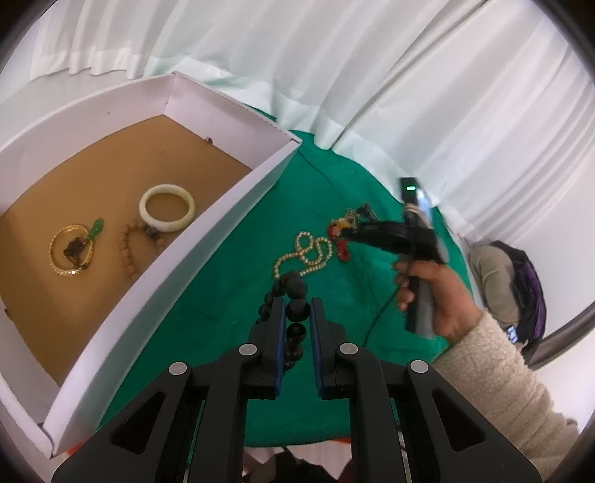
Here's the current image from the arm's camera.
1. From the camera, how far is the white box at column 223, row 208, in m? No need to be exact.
0.19 m.
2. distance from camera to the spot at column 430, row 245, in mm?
240 mm.
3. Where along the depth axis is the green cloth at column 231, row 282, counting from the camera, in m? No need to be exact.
0.26 m.
